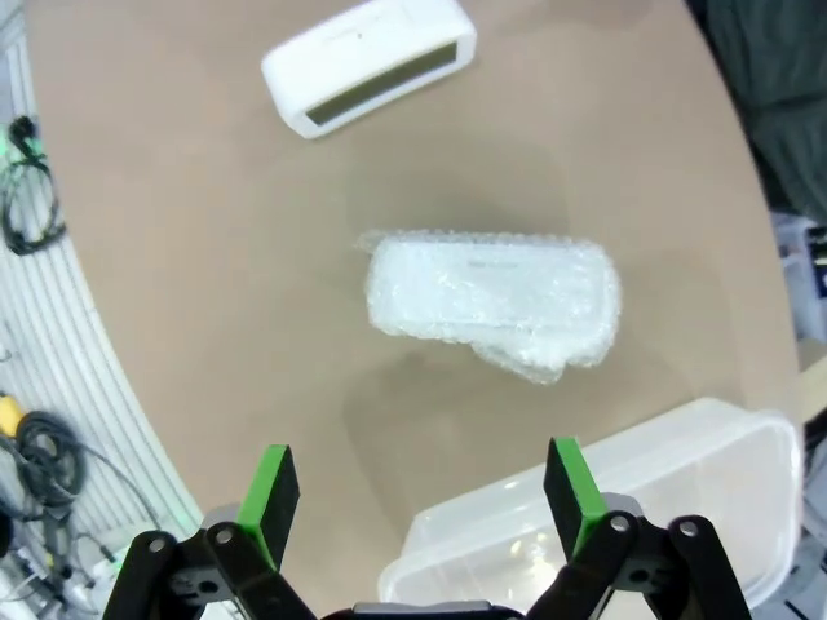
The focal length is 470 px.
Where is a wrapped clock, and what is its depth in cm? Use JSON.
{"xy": [492, 304], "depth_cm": 26.8}
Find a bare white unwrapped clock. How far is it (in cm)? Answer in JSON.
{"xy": [370, 63], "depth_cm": 25.6}
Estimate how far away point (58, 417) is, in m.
0.548
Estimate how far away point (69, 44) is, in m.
0.320
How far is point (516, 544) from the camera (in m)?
0.391
